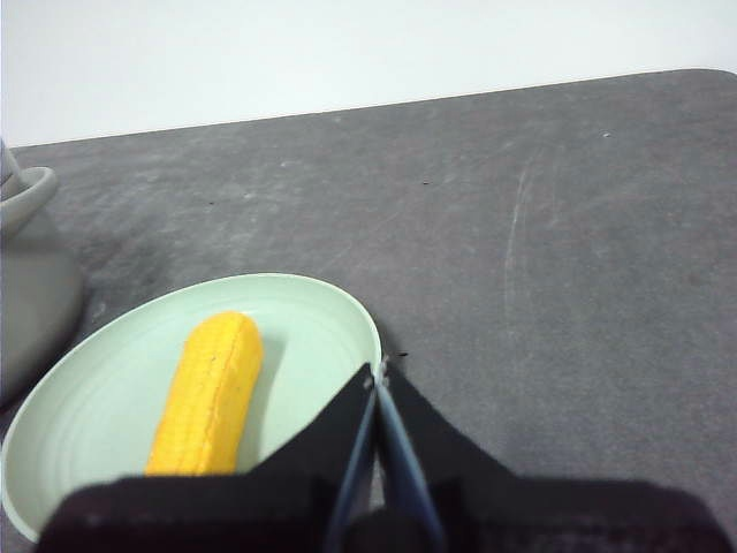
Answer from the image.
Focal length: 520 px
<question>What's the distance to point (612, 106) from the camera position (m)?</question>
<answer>about 0.601 m</answer>
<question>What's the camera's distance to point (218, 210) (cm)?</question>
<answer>about 52.9 cm</answer>
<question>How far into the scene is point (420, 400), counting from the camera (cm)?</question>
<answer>about 10.8 cm</answer>
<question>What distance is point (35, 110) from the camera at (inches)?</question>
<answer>about 32.2 in</answer>
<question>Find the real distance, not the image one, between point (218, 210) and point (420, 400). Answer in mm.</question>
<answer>about 464 mm</answer>
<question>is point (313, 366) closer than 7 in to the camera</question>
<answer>no</answer>
